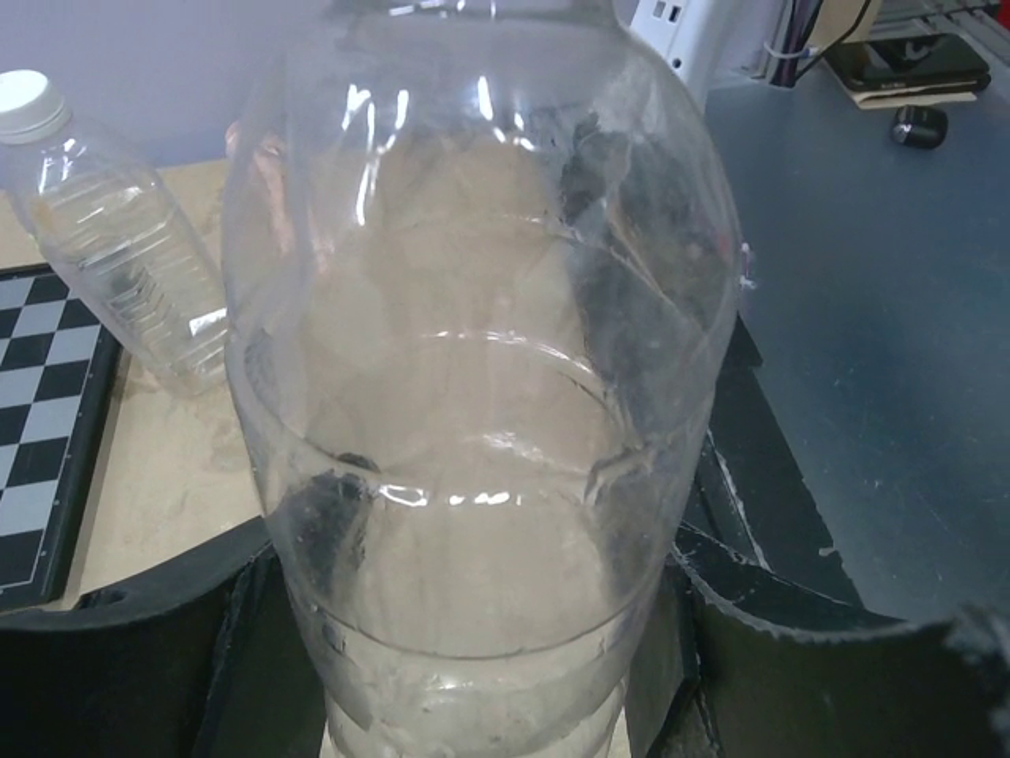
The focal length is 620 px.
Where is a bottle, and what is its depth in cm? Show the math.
Position in the image: (106, 225)
Opposite edges: (53, 265), (166, 190)
Size in pixels = √((166 − 53)² + (265 − 190)²) = 136 px
True size ≈ 7.6 cm
Depth = focal length × true size / size in pixels = 620 × 7.6 / 136 = 34.6 cm
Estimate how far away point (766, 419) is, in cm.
43.9
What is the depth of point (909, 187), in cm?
57.5
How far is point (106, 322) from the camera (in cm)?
39.7
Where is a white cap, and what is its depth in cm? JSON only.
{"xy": [33, 109], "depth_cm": 31.0}
